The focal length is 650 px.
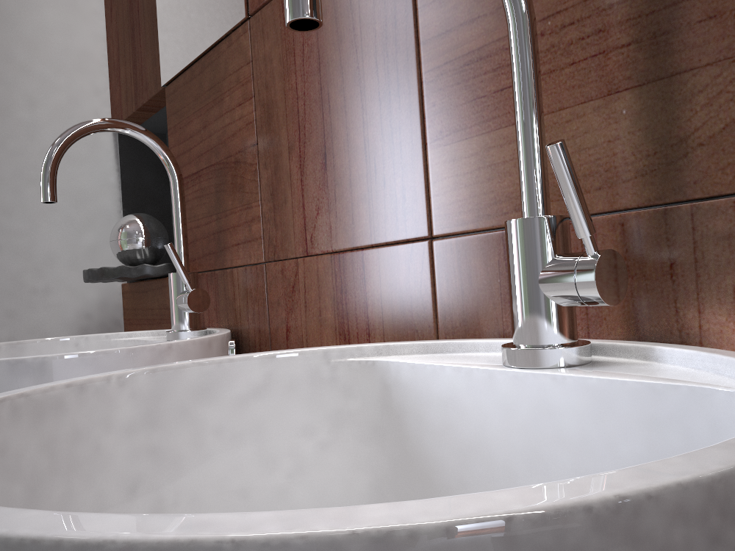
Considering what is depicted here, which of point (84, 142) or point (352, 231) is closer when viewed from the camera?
point (352, 231)

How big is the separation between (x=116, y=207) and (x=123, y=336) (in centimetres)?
41

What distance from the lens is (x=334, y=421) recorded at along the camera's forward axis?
523 millimetres

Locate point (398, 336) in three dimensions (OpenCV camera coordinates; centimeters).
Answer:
(3, 6, 63)

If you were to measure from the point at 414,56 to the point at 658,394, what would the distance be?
38cm

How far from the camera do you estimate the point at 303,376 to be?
0.52m

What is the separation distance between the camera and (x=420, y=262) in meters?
0.60

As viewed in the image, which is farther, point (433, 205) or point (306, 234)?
point (306, 234)

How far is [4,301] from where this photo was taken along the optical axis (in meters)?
1.21

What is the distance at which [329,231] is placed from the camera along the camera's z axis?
71cm

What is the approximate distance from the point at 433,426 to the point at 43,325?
103 centimetres

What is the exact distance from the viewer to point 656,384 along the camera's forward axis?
334 millimetres

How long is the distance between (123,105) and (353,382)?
983 mm

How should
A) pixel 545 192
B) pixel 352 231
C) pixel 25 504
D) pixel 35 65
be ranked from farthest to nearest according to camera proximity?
pixel 35 65, pixel 352 231, pixel 545 192, pixel 25 504

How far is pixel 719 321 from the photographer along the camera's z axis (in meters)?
0.39

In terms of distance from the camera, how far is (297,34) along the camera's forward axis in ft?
2.46

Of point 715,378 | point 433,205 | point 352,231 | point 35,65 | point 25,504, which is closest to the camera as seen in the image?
point 715,378

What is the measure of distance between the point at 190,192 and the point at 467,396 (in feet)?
2.32

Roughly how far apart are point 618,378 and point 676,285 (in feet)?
0.30

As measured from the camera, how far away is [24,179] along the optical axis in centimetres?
124

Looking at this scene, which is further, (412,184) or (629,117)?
(412,184)

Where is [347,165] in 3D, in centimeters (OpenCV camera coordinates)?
(-2, -12, 68)

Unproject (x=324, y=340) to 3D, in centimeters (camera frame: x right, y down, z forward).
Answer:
(-5, 7, 73)
